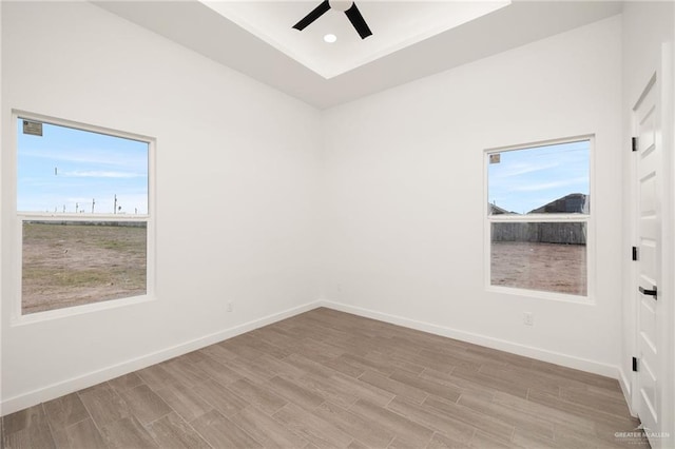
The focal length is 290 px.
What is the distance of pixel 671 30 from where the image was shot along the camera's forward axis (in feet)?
4.90

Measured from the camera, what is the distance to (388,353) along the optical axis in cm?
312

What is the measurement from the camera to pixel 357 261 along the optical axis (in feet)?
14.6

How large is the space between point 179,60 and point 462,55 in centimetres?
305

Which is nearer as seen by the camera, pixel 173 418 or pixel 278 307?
pixel 173 418

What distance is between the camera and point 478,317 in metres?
3.35

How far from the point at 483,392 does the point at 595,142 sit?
96.5 inches

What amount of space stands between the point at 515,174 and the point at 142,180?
3916mm

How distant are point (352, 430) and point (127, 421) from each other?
5.15 feet

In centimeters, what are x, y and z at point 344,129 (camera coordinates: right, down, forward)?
(11, -149, 461)

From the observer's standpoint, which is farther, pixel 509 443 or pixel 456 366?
pixel 456 366

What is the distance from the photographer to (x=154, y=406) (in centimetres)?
221

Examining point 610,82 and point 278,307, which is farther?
point 278,307

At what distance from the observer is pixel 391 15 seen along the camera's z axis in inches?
118

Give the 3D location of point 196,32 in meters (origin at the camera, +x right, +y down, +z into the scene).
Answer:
(-1.39, -1.89, 2.90)

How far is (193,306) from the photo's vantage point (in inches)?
126

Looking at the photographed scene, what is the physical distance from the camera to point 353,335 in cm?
361

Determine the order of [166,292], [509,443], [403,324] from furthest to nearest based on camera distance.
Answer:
[403,324]
[166,292]
[509,443]

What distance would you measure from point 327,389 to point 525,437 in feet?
4.62

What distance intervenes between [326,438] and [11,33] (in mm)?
3608

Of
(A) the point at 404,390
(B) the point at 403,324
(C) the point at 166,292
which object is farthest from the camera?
(B) the point at 403,324

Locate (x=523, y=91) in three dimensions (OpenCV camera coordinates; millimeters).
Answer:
(1937, -1388, 3068)

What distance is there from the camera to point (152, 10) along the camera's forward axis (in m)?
2.60
